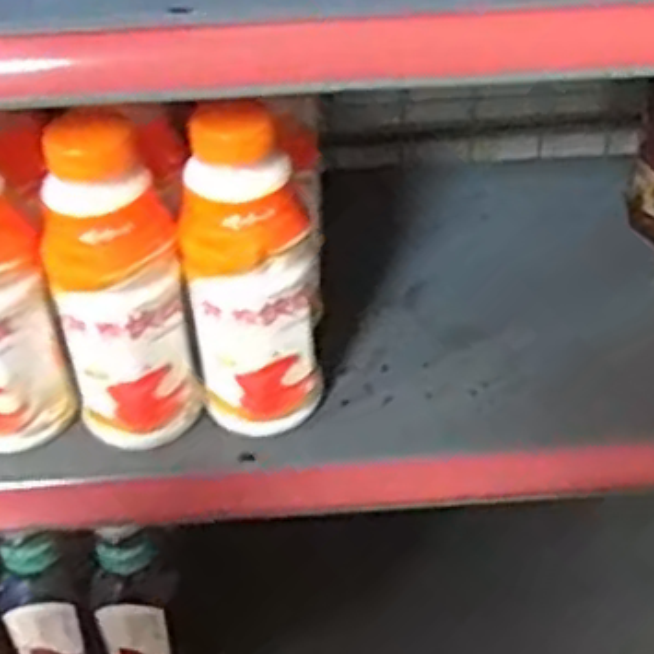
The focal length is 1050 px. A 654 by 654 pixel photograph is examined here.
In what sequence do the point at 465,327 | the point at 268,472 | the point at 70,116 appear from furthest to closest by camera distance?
1. the point at 465,327
2. the point at 268,472
3. the point at 70,116

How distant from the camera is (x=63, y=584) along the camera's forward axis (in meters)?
0.722

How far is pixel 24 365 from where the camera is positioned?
0.570 metres

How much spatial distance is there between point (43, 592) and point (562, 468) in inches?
13.76

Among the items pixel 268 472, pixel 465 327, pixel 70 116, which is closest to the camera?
pixel 70 116

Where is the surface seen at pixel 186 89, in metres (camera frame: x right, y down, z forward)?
(-0.055, -0.093, 0.405)

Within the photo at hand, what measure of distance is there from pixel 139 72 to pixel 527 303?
0.354 m

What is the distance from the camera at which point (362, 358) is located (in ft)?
2.118

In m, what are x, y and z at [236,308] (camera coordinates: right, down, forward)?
(-0.046, -0.010, 0.539)

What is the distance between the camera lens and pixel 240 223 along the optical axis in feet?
1.671

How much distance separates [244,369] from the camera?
1.880 ft

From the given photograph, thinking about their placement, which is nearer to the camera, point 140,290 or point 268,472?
point 140,290

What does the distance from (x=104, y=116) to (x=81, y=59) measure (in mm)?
95

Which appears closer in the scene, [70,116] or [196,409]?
[70,116]

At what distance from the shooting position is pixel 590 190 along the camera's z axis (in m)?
0.741

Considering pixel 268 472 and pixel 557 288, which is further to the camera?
pixel 557 288

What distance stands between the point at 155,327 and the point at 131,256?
0.051m

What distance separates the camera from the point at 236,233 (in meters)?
0.513

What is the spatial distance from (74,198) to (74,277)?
1.61 inches

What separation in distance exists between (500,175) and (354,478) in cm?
27.2

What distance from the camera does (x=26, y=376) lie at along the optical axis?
57.5 cm

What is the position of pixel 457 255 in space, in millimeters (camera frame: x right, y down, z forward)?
(88, -49, 702)

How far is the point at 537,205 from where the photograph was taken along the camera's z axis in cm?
73.5
